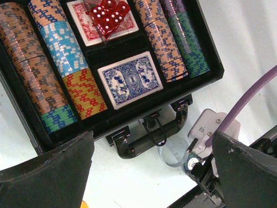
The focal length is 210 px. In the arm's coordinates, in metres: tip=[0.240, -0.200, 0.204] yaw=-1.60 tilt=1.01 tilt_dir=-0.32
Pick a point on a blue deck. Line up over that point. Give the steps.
Blue deck: pixel (131, 80)
Spot straight below the gripper: (108, 131)
Error right in the picture ≈ 0.041 m
Error up in the picture ≈ 0.078 m
Picture right, in the arm's axes = (cos(yaw), sin(yaw)) = (cos(-1.60), sin(-1.60)) = (-0.029, -1.000)
Picture up, in the arm's axes = (-sin(yaw), cos(yaw)) = (1.000, -0.029)
Move = error right × picture right + error up × picture up = 0.041 × (-0.029, -1.000) + 0.078 × (1.000, -0.029) = (0.077, -0.043) m
Target = tip + move = (0.240, -0.200) + (0.077, -0.043) = (0.317, -0.243) m
Length of the move = √(0.077² + (-0.043)²) = 0.088 m
Lined up already (within 0.02 m)? 0.088 ≥ 0.02, so no
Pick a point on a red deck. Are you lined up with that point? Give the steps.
Red deck: pixel (84, 22)
Spot straight below the gripper: (108, 131)
Error right in the picture ≈ -0.032 m
Error up in the picture ≈ 0.158 m
Picture right, in the arm's axes = (cos(yaw), sin(yaw)) = (cos(-1.60), sin(-1.60)) = (-0.029, -1.000)
Picture up, in the arm's axes = (-sin(yaw), cos(yaw)) = (1.000, -0.029)
Move = error right × picture right + error up × picture up = -0.032 × (-0.029, -1.000) + 0.158 × (1.000, -0.029) = (0.159, 0.027) m
Target = tip + move = (0.240, -0.200) + (0.159, 0.027) = (0.399, -0.173) m
Length of the move = √(0.159² + 0.027²) = 0.161 m
Lined up (within 0.02 m)? 0.161 ≥ 0.02, so no
